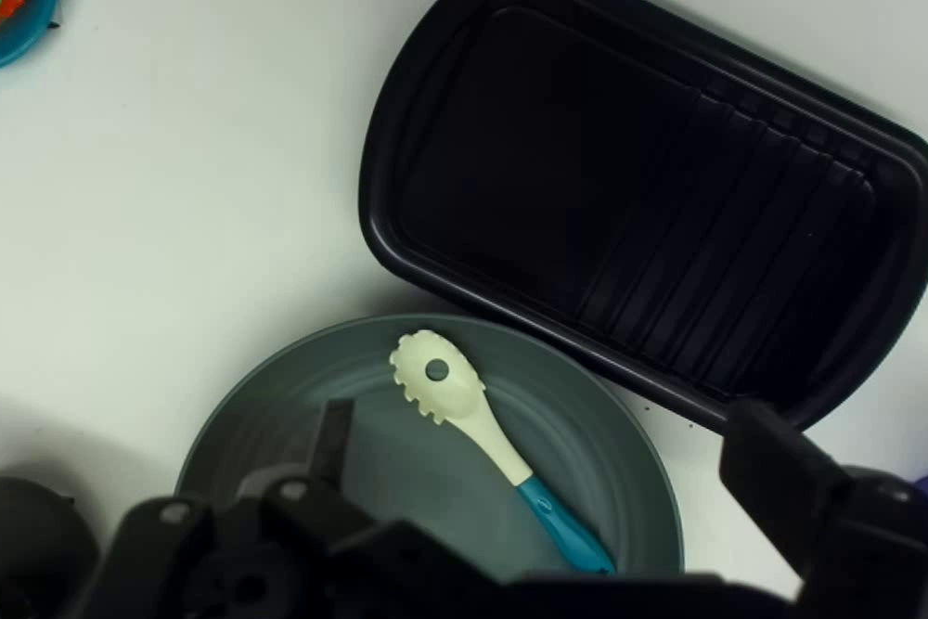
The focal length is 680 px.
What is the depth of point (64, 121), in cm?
34.7
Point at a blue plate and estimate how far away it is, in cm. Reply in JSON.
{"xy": [5, 43], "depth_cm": 33.2}
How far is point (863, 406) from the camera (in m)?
0.344
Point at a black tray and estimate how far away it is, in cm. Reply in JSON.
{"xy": [631, 191], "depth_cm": 33.1}
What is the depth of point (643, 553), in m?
0.343
